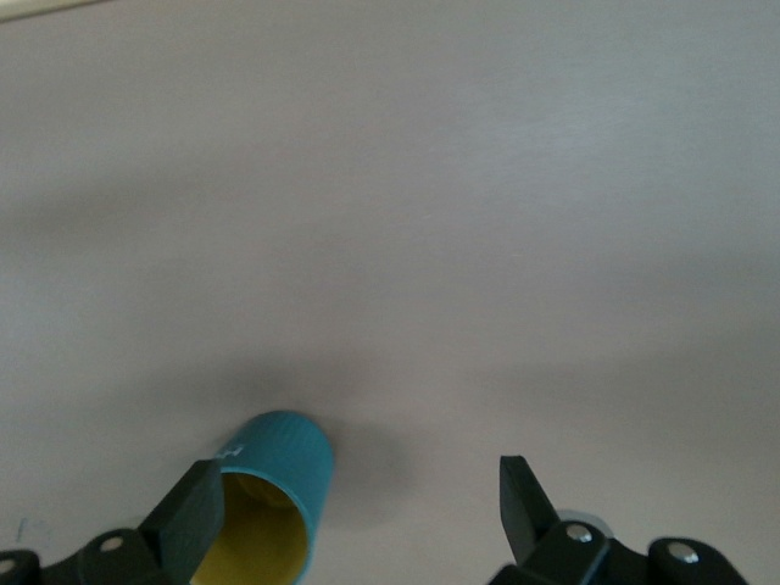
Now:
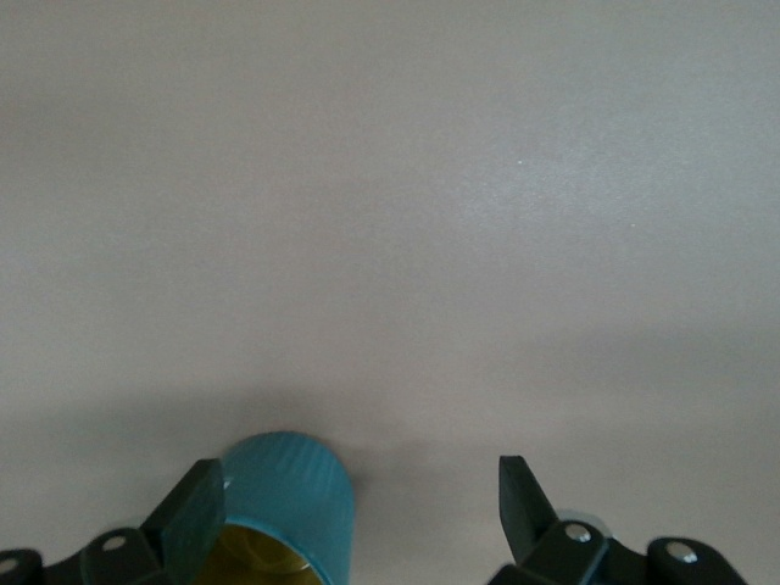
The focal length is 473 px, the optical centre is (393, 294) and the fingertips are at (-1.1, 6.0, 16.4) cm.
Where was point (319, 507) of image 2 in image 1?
[308, 467]
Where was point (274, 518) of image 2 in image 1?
[276, 473]
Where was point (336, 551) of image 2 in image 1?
[317, 501]
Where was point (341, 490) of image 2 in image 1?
[326, 455]
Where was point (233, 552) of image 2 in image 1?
[251, 494]
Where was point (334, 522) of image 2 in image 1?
[313, 479]
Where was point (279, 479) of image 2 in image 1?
[278, 444]
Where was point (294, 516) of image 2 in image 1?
[289, 472]
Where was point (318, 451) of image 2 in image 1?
[306, 425]
